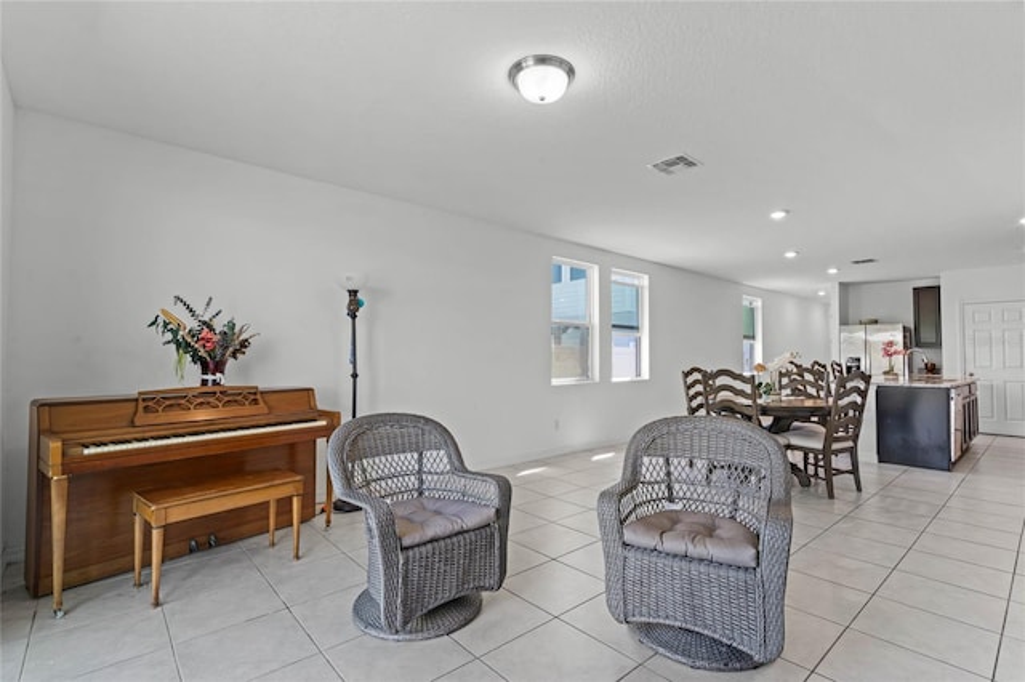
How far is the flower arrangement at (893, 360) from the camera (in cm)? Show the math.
Endpoints: (893, 340), (893, 375)
Actual span ≈ 39.4 cm
Span in pixels = 375 - 340 = 35 px
Focal length ≈ 510 px
Distance = focal length * actual span / span in pixels = 510 * 39.4 / 35 = 574.1 cm
